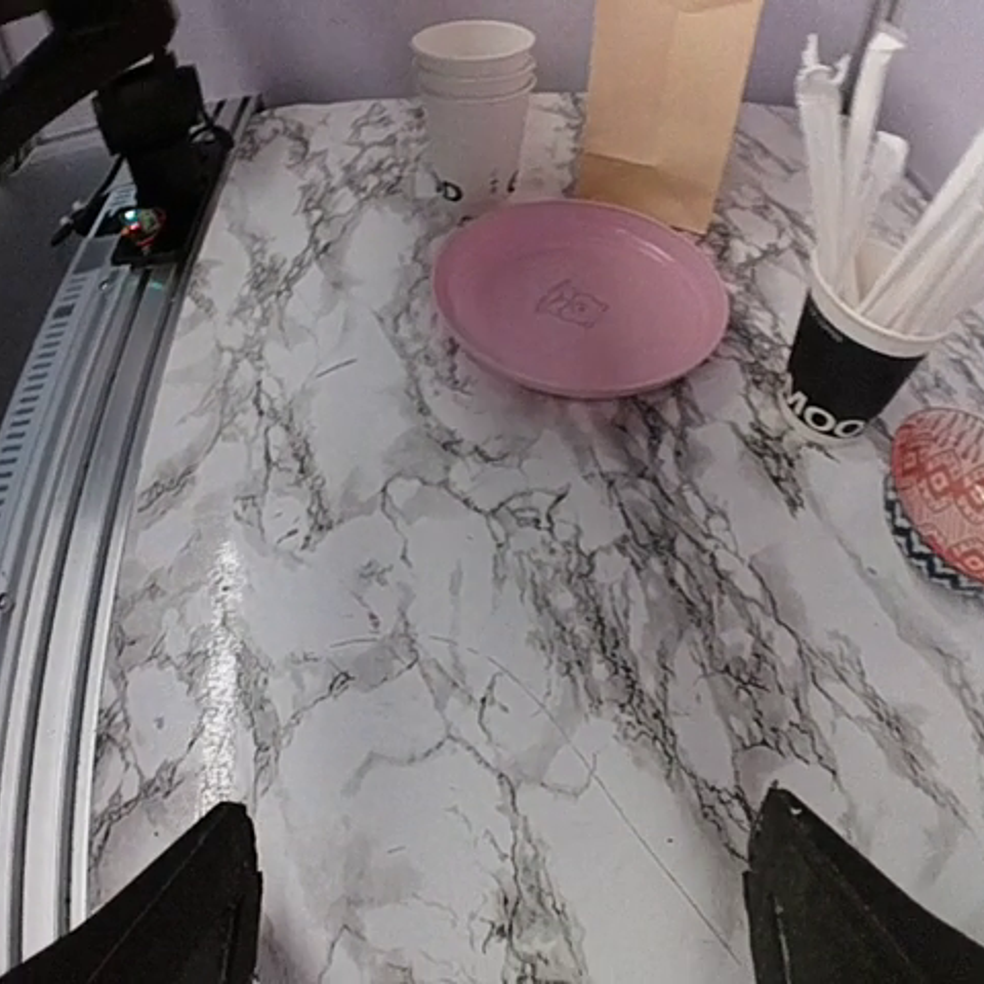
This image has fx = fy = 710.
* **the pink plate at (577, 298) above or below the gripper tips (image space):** above
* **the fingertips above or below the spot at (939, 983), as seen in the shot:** above
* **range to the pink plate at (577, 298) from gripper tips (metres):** 0.425
